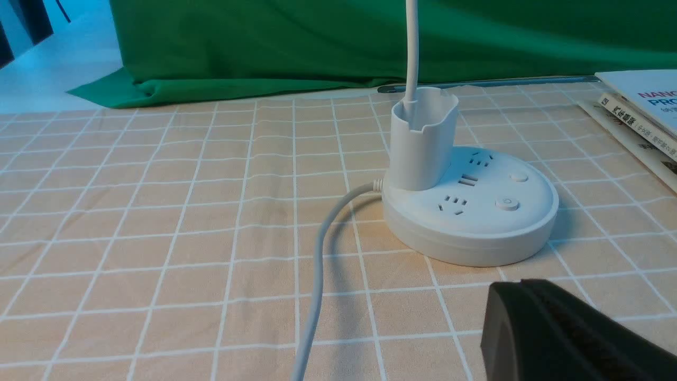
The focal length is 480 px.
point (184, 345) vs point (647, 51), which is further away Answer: point (647, 51)
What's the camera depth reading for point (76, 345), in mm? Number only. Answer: 318
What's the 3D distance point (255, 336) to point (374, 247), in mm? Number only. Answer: 122
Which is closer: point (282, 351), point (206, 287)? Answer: point (282, 351)
